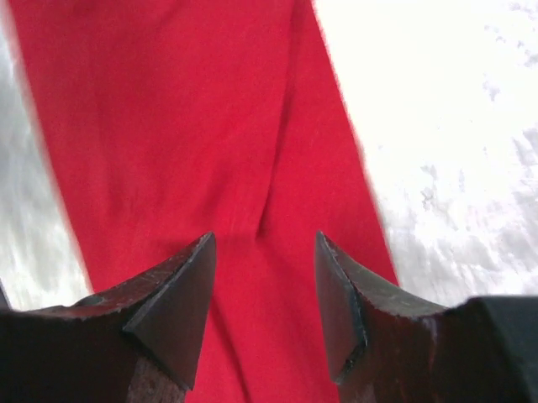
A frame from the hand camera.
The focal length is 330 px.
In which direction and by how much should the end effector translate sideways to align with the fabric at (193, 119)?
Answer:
6.1 centimetres to the left
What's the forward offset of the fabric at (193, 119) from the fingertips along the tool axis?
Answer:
13.6 centimetres
